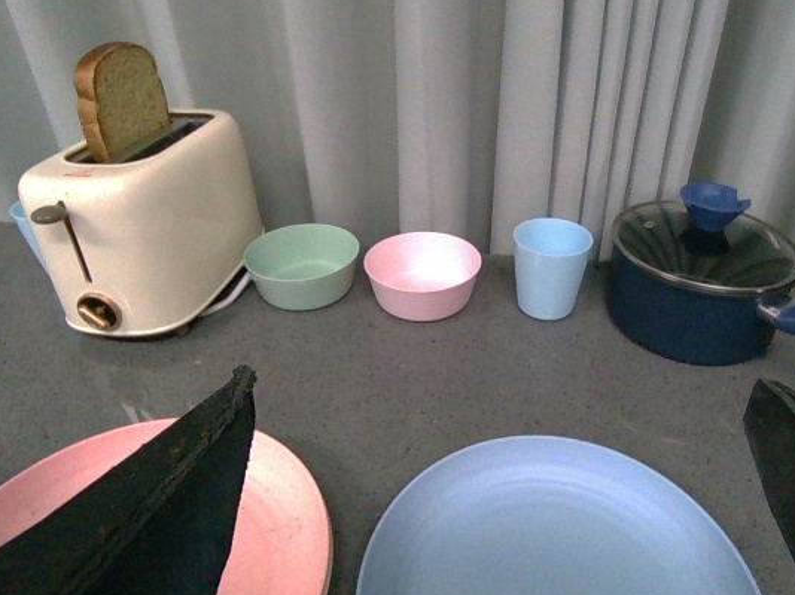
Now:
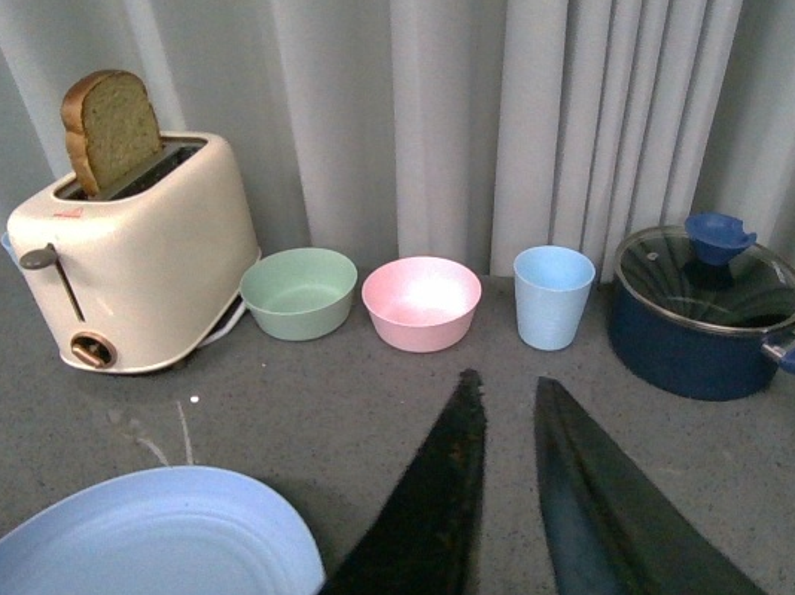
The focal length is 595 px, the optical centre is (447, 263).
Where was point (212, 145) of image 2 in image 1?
[219, 119]
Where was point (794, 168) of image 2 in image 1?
[787, 144]
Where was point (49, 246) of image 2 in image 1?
[60, 203]
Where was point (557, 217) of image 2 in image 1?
[556, 192]
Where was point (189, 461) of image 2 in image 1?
hidden
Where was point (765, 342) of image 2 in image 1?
[761, 303]
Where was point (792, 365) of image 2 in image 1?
[788, 323]
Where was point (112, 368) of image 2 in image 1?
[117, 330]
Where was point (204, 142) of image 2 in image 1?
[211, 117]
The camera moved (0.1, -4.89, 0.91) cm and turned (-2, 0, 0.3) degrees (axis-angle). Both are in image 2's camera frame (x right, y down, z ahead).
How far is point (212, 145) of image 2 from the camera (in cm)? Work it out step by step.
Match in image 1: (219, 119)
Lens distortion: small
Without the rotation = (219, 119) rotated by (2, 0, -0.3) degrees = (216, 98)
Parallax in y = 98 - 145 = -47 px
Pixels from centre = 98 - 263 = -165 px
Depth = (focal length × move down - pixels from centre × move ahead) / parallax = (595 × (-4.89) - (-165) × 0.91) / (-47) = (-2909.55 - (-150.15)) / (-47) = -2759.4 / (-47) = 58.7 cm
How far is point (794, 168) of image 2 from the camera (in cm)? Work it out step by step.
Match in image 1: (787, 144)
Lens distortion: small
Without the rotation = (787, 144) rotated by (2, 0, -0.3) degrees = (789, 120)
Parallax in y = 120 - 168 = -48 px
Pixels from centre = 120 - 263 = -143 px
Depth = (focal length × move down - pixels from centre × move ahead) / parallax = (595 × (-4.89) - (-143) × 0.91) / (-48) = (-2909.55 - (-130.13)) / (-48) = -2779.42 / (-48) = 57.9 cm
